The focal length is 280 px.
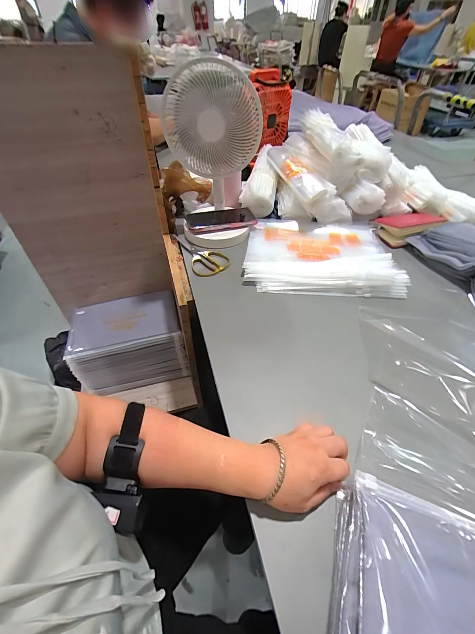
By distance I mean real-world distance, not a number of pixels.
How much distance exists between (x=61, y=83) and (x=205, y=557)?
3.916ft

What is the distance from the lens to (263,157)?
2.728 ft

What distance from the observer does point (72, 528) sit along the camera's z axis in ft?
0.66

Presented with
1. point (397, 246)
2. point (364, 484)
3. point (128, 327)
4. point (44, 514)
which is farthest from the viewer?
point (128, 327)

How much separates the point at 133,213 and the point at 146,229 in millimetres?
49

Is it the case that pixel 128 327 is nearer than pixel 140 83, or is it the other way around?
pixel 140 83

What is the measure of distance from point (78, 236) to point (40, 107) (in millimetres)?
268

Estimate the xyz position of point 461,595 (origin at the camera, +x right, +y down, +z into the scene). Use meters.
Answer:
(0.191, 0.237, 0.240)

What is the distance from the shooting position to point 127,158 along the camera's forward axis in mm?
629

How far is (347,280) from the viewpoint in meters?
0.55

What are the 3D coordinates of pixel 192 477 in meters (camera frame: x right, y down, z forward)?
(-0.048, 0.172, 0.302)

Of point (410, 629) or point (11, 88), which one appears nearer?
point (410, 629)

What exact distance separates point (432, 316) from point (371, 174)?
380 millimetres

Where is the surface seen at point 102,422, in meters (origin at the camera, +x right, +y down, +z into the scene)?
(-0.144, 0.113, 0.302)

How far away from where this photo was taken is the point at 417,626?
22.2 cm

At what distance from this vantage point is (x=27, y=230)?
0.67 metres

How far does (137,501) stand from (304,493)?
0.553 feet

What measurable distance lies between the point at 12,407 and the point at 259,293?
0.43 meters

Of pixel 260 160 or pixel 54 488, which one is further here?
pixel 260 160

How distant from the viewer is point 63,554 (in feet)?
0.61

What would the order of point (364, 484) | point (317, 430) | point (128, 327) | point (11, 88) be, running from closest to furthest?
1. point (364, 484)
2. point (317, 430)
3. point (11, 88)
4. point (128, 327)

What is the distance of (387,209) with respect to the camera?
73.2 cm

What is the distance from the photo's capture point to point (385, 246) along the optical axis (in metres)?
0.69
